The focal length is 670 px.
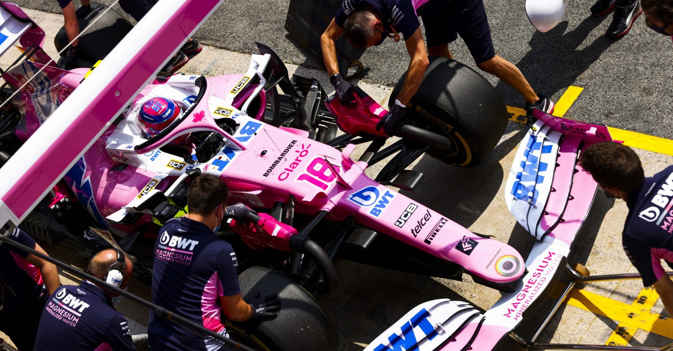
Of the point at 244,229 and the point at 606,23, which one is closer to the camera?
the point at 244,229

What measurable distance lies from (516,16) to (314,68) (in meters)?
2.05

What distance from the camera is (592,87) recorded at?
18.3 ft

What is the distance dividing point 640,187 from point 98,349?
2855mm

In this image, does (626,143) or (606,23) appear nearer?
(626,143)

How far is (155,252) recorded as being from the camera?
3633 mm

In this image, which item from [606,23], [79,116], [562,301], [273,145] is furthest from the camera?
[606,23]

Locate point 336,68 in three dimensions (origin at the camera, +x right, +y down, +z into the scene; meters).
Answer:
(0.00, -0.81, 5.07)

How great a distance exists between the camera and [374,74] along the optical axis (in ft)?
21.4

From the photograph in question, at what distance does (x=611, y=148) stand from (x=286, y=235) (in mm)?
1931

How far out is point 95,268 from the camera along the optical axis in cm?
364

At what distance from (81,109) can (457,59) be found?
13.6 ft

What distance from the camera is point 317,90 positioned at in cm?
545

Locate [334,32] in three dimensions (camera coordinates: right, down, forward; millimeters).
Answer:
(-18, -1106, 5199)

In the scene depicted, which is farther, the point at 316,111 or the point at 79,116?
the point at 316,111

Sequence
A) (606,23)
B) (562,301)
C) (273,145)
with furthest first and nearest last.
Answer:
(606,23) > (273,145) > (562,301)

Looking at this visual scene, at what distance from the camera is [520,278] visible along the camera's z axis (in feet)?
12.8

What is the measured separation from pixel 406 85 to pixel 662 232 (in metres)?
2.18

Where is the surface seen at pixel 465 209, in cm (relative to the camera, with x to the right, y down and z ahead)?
(98, 25, 507)

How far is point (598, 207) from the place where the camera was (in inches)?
185

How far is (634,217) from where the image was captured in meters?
2.95

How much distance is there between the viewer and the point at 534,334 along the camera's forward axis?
3.95m

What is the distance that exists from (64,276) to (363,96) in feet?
9.48
